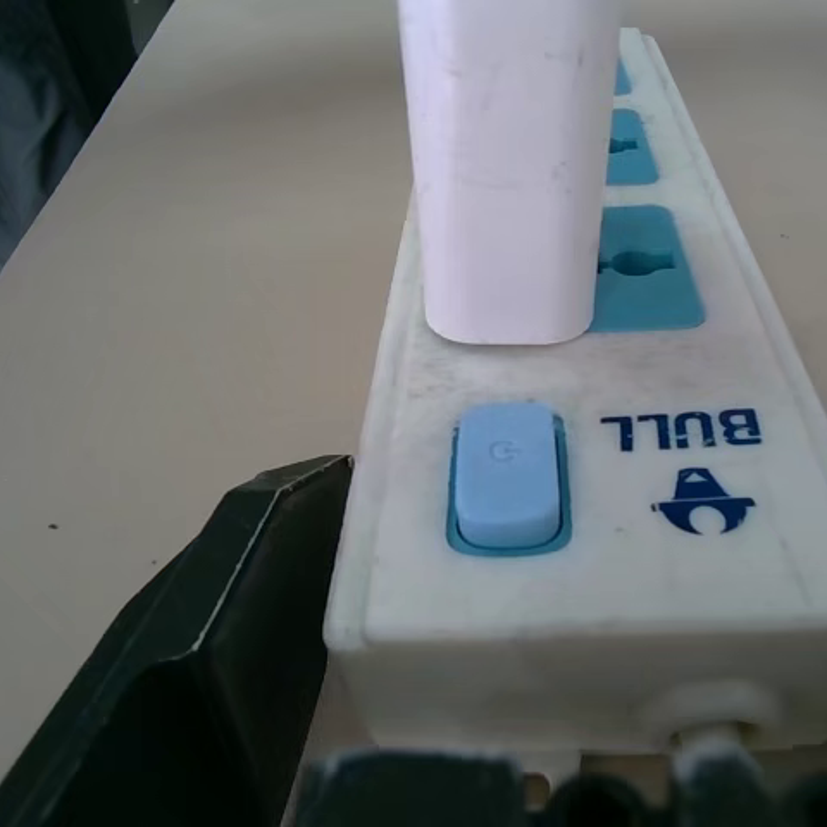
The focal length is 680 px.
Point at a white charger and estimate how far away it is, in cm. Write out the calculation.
Position in the image: (502, 162)
Endpoints: (412, 172), (603, 172)
Size in pixels = 603 - 412 = 191 px
True size ≈ 2.2 cm
Distance = focal length · true size / size in pixels = 680 · 2.2 / 191 = 7.8 cm
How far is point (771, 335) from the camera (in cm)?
9.1
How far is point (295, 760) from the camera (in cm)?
7.6
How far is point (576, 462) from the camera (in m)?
0.08
